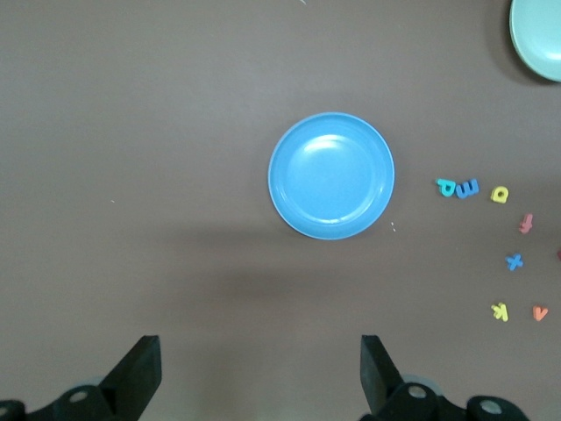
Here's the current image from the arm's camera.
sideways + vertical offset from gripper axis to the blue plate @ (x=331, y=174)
87 mm to the right; 92 mm up
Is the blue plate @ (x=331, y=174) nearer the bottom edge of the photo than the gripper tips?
no
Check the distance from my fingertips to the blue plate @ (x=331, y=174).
410 mm
